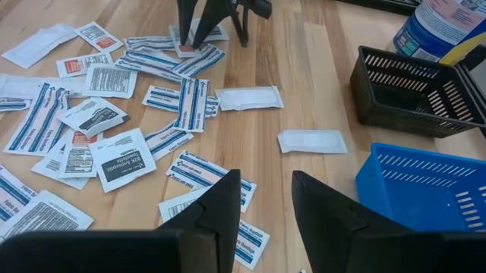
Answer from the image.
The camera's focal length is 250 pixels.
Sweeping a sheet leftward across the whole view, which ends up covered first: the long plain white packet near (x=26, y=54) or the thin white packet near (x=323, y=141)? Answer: The thin white packet
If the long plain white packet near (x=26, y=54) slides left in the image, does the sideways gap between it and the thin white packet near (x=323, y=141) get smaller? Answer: No
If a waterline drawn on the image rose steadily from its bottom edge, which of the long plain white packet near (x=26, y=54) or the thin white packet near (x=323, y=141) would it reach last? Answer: The long plain white packet
